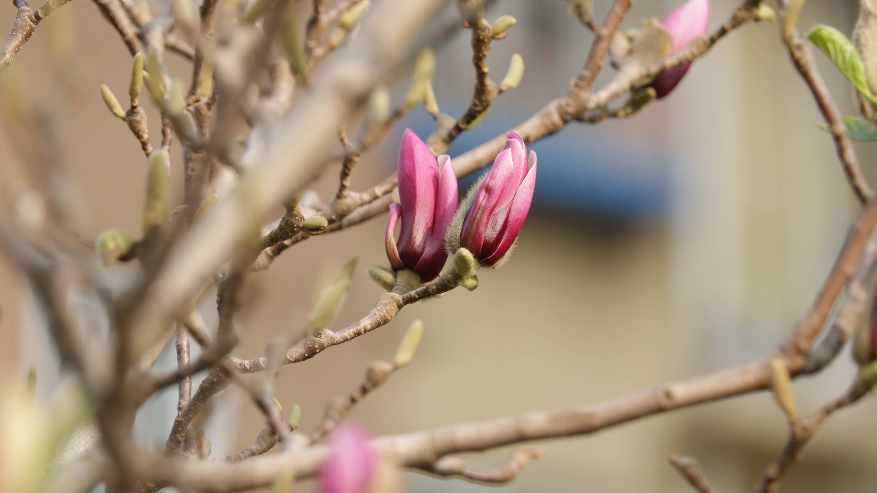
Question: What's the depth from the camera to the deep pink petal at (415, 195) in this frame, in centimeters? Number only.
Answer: 48.6

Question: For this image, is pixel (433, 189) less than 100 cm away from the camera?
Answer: Yes.

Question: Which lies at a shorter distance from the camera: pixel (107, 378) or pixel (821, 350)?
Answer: pixel (107, 378)

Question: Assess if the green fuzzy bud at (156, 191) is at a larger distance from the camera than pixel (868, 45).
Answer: No.

